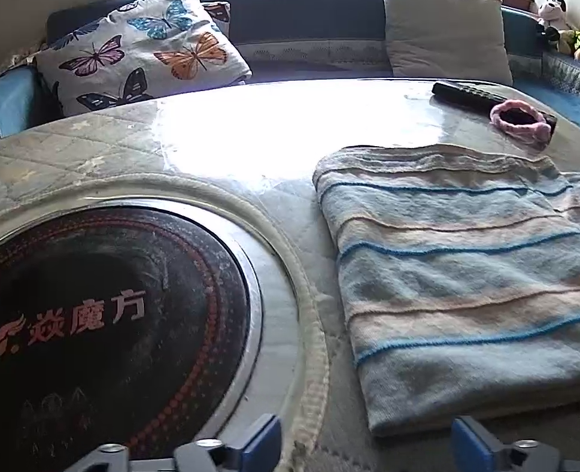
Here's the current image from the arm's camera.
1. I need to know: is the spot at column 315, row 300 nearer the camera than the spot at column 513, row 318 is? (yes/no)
No
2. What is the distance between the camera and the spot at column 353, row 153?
0.316 m
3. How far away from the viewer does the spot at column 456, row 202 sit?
0.278 m
